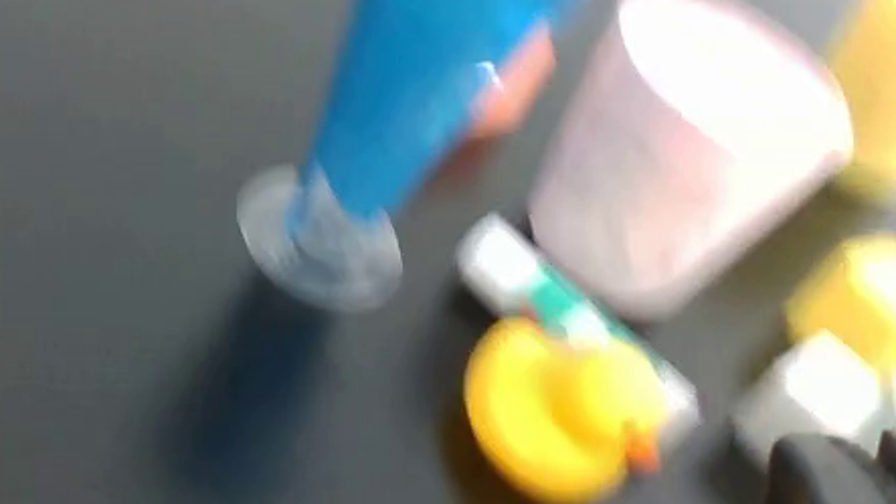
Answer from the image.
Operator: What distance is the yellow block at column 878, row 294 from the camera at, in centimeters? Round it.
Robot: 40
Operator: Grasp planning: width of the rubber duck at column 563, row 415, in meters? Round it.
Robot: 0.05
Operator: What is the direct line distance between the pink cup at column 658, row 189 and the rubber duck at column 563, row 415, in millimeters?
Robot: 80
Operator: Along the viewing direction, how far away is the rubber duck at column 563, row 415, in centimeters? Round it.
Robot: 32
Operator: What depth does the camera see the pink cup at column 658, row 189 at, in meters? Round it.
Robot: 0.36
